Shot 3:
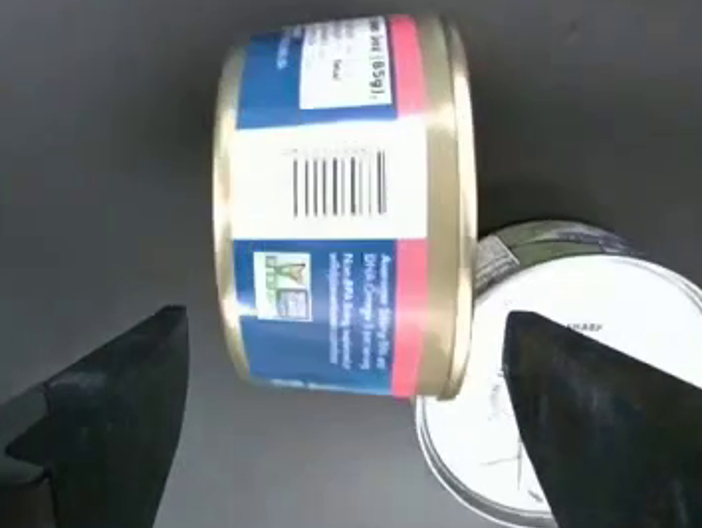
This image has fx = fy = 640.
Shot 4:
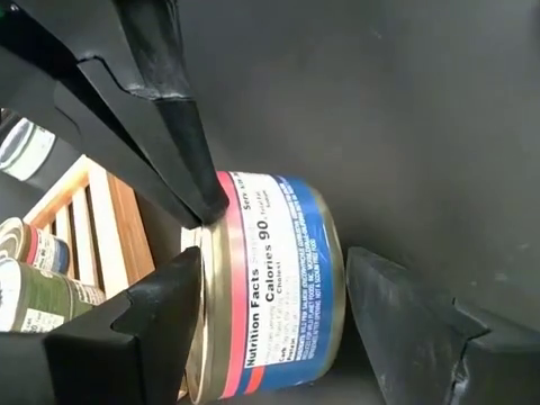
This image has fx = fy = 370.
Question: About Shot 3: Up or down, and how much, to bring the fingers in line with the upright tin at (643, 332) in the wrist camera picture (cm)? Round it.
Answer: down by 3

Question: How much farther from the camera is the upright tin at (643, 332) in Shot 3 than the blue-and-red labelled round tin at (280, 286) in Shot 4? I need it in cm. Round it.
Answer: 7

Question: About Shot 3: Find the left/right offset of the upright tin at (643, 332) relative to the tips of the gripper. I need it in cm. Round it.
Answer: right by 9

